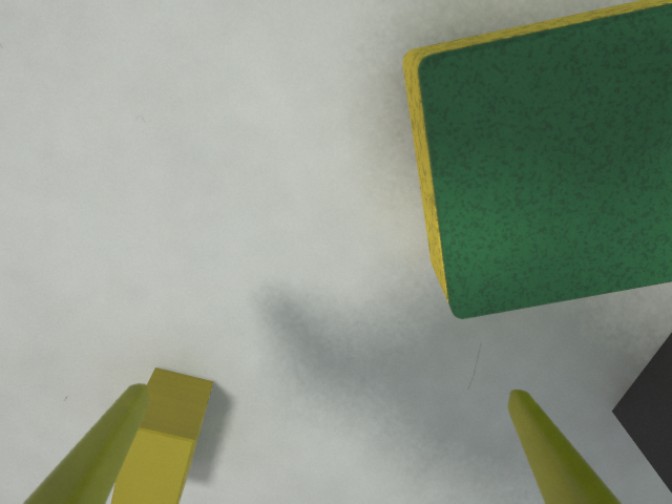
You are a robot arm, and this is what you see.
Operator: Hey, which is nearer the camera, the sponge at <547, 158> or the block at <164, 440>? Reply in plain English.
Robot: Between the block at <164, 440> and the sponge at <547, 158>, the nearer to the camera turns out to be the sponge.
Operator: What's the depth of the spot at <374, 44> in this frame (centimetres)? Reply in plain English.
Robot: Looking through the camera, the spot at <374, 44> is about 16.0 cm away.
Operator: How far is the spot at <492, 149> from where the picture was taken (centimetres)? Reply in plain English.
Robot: The distance from the camera to the spot at <492, 149> comes out to 13.6 cm.
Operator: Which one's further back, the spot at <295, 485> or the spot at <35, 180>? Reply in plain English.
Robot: For the spot at <295, 485> versus the spot at <35, 180>, the deeper object is the spot at <295, 485>.
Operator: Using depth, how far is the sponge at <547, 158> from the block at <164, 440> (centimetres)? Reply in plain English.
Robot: The distance of the sponge at <547, 158> from the block at <164, 440> is about 14.7 cm.
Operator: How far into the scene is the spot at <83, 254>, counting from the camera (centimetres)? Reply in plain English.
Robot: In camera coordinates, the spot at <83, 254> has a depth of 18.6 cm.
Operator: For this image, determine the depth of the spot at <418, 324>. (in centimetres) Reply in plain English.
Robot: The distance between the lens and the spot at <418, 324> is 19.9 cm.
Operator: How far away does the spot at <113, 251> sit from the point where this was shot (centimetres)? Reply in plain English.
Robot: By my estimate, the spot at <113, 251> is 18.6 cm from the camera.
